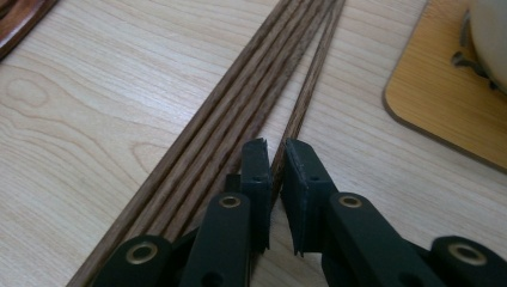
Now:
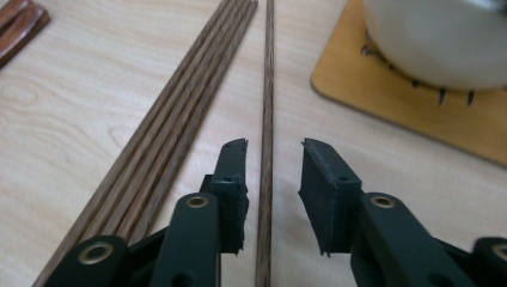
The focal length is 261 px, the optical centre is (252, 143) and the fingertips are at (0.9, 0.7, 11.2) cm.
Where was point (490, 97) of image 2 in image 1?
out of view
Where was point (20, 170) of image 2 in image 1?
[29, 190]
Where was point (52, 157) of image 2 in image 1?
[65, 176]
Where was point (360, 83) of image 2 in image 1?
[449, 105]
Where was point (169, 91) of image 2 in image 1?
[212, 104]
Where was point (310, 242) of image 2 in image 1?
out of view
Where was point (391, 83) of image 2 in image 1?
[492, 108]
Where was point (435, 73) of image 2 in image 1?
out of view
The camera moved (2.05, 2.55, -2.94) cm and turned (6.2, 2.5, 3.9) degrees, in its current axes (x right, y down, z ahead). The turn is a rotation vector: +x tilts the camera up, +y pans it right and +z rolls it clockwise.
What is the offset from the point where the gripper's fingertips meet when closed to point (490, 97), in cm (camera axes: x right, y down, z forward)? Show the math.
Same point in image 1: out of view, so can't triangulate
Depth by eye: about 14.8 cm
Right of the camera: about 13.7 cm
Down from the camera: about -2.6 cm
From the fingertips = (right, down, depth) - fingertips = (13.7, -2.6, 14.8) - (0.9, 0.7, 11.2) = (12.8, -3.3, 3.6) cm
Is that point where the fingertips would close? no
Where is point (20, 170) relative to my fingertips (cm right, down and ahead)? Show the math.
Same point in image 1: (29, 190)
Lens distortion: small
Without the rotation = (29, 190) rotated by (-6.2, -2.5, -3.9) degrees = (6, 239)
Shift in y = 239 - 170 = 69 px
Pixels from centre = 239 - 143 = 96 px
Depth = (focal length * move down - pixels from centre * move ahead) / shift = (261 * 2.55 - 96 * (-2.94)) / 69 = (665.55 - (-282.24)) / 69 = 947.79 / 69 = 13.7 cm
Right of the camera = (x - centre x) * depth / focal length = (20 - 252) * 13.7 / 261 = -12.2 cm
Down from the camera = (y - centre y) * depth / focal length = (170 - 143) * 13.7 / 261 = 1.4 cm
From the fingertips = (right, down, depth) - fingertips = (-12.2, 1.4, 13.7) - (0.9, 0.7, 11.2) = (-13.1, 0.7, 2.5) cm
Is that point where the fingertips would close? no
